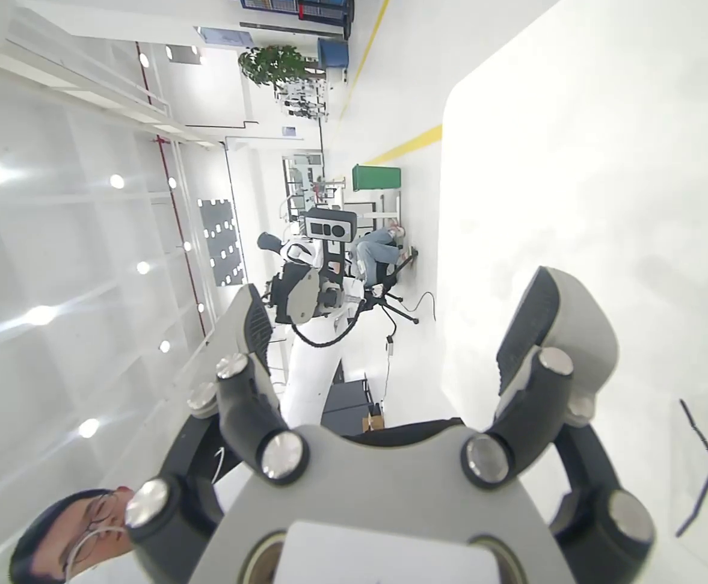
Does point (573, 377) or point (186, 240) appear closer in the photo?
point (573, 377)

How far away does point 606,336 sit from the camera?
6.9 centimetres

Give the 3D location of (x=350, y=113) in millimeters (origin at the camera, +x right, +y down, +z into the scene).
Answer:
(-33, -3074, 4350)

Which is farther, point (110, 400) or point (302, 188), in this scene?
point (302, 188)

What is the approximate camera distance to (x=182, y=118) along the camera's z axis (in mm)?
6110

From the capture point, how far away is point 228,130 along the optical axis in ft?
20.460

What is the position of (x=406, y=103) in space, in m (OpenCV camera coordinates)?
(0.470, -1.661, 2.147)

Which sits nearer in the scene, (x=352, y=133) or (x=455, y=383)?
(x=455, y=383)

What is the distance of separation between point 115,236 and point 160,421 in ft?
11.272

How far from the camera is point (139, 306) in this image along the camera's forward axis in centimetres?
547.0

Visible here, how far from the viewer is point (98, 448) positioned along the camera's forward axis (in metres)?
4.732

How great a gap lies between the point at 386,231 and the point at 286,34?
3852 millimetres

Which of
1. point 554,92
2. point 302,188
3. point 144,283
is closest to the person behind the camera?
point 554,92

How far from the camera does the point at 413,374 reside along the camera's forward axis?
2.945 m

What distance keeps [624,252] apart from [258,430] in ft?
0.902

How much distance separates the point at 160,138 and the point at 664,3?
8.151m

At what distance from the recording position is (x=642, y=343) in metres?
0.186

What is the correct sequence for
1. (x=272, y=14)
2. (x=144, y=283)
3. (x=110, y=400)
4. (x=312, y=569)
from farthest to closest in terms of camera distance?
(x=144, y=283) → (x=110, y=400) → (x=272, y=14) → (x=312, y=569)

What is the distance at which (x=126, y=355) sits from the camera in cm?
518.7

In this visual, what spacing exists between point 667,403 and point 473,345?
0.849ft

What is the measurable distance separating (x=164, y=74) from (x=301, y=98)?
288.6 centimetres

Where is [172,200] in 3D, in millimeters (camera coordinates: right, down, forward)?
(-3983, -2096, 6382)

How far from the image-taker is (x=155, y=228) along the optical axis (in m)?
5.833
